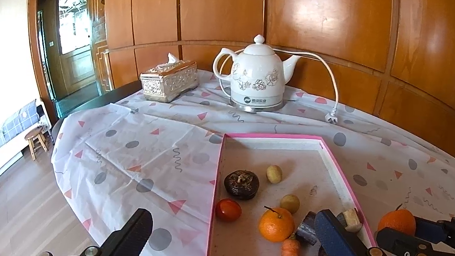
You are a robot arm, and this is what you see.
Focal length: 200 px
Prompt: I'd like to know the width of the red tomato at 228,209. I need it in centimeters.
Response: Approximately 3 cm

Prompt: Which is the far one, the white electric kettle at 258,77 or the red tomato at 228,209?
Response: The white electric kettle

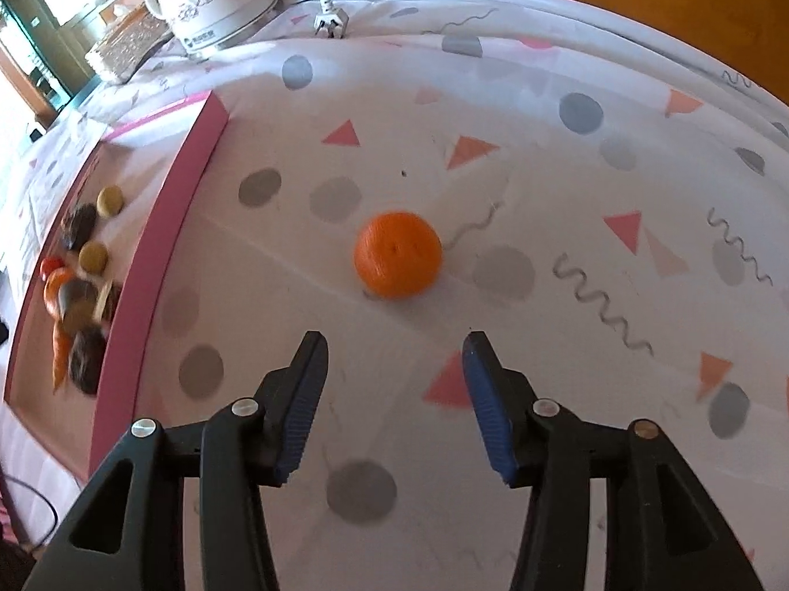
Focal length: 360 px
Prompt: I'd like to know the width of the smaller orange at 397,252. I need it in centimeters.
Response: Approximately 4 cm

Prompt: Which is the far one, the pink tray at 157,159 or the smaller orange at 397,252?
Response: The pink tray

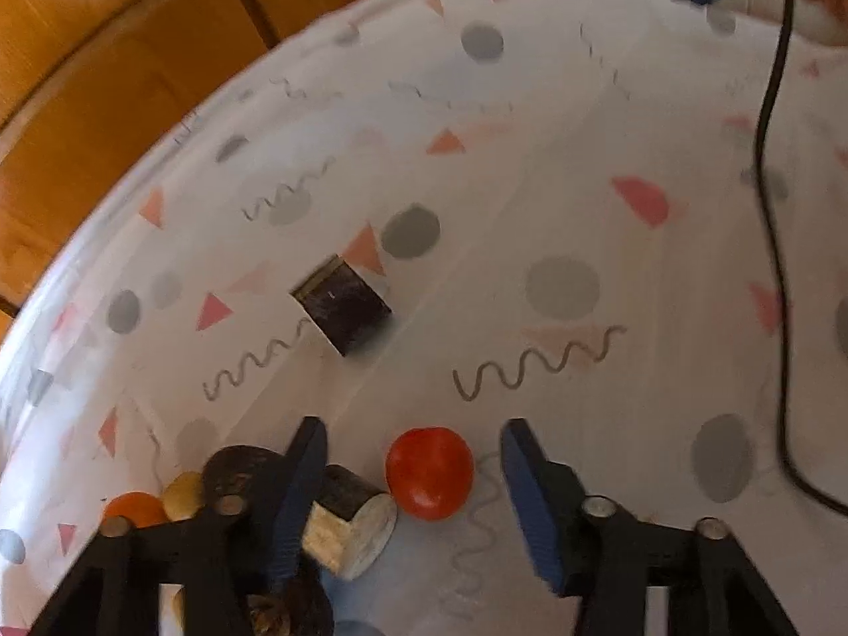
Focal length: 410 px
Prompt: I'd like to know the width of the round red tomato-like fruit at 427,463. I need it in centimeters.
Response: Approximately 3 cm

